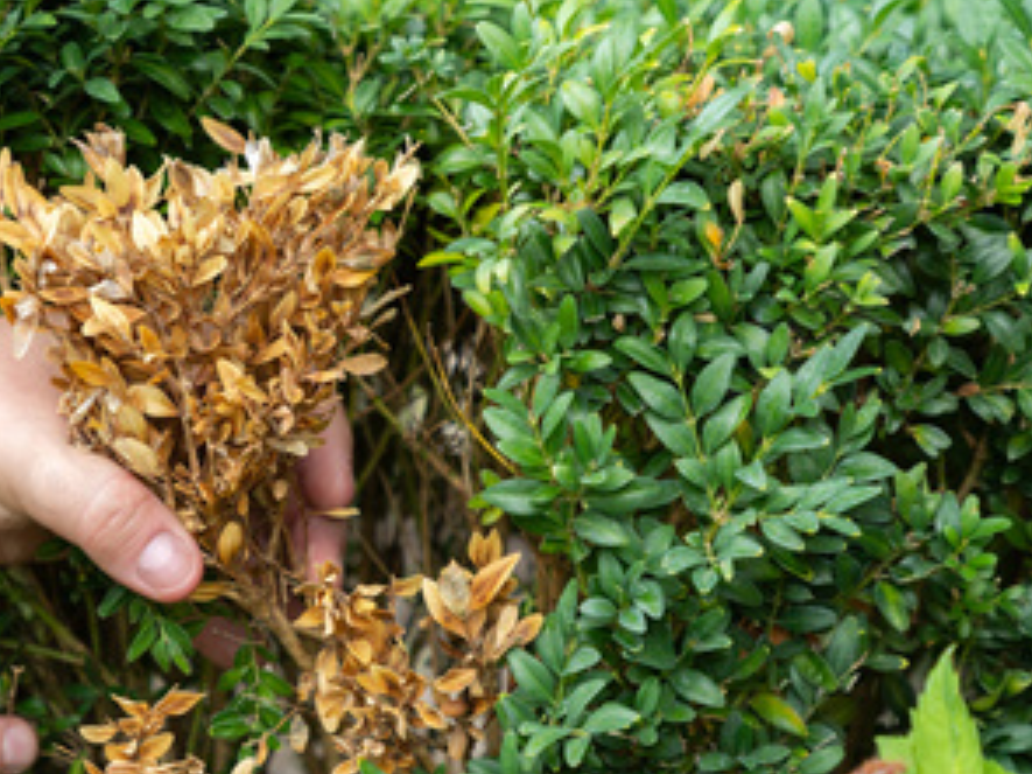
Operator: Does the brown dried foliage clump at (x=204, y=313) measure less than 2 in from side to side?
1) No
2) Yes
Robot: 1
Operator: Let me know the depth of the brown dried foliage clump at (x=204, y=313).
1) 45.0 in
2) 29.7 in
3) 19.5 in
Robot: 2
